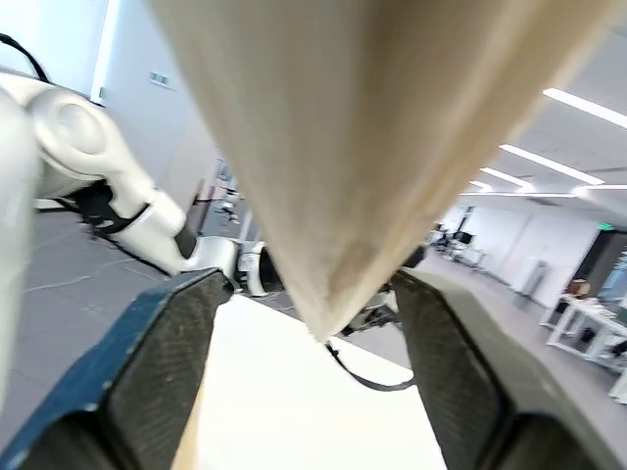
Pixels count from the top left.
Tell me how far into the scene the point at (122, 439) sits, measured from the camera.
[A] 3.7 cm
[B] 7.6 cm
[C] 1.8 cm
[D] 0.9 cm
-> B
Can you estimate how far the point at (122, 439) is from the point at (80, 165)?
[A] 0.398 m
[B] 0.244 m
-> B
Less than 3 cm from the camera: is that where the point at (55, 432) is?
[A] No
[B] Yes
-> A
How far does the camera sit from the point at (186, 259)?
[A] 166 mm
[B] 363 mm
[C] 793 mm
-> B
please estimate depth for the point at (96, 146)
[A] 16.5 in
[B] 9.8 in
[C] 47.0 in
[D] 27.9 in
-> B
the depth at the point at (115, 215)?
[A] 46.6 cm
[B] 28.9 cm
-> B
